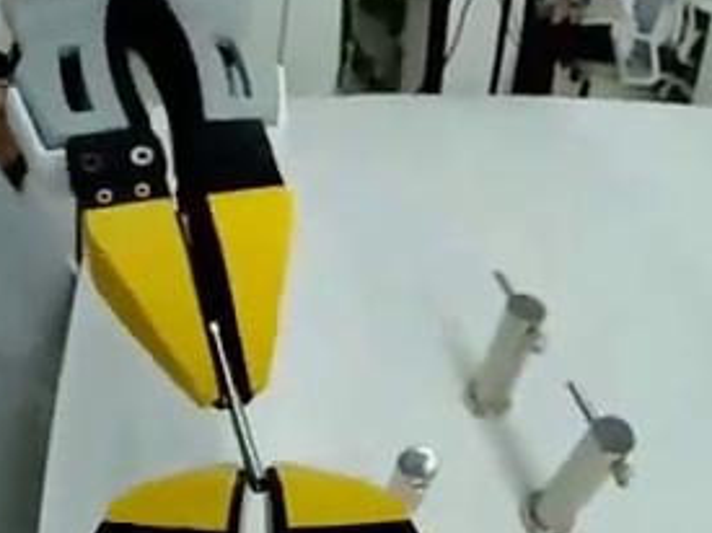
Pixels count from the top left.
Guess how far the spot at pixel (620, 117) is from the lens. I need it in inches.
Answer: The spot at pixel (620, 117) sits 25.5 inches from the camera.
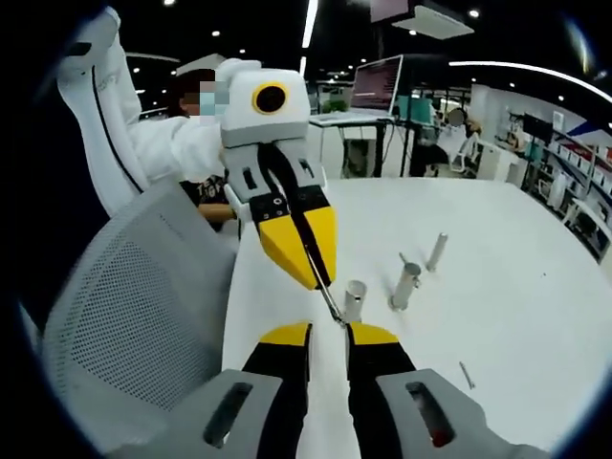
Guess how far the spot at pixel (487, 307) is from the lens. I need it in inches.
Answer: The spot at pixel (487, 307) sits 8.0 inches from the camera.
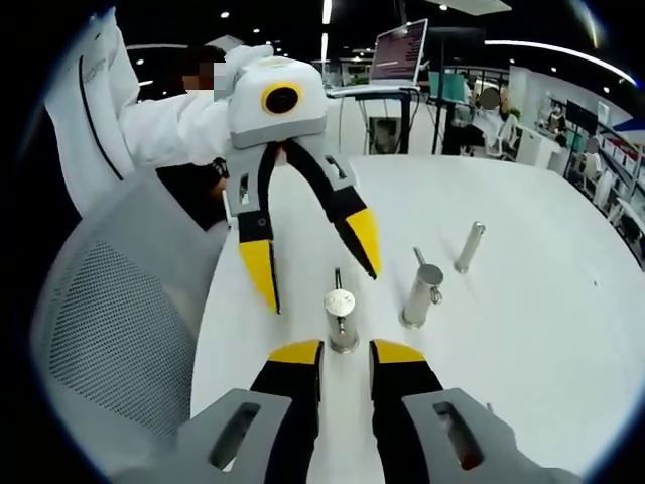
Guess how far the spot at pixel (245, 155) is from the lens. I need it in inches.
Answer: The spot at pixel (245, 155) sits 5.7 inches from the camera.
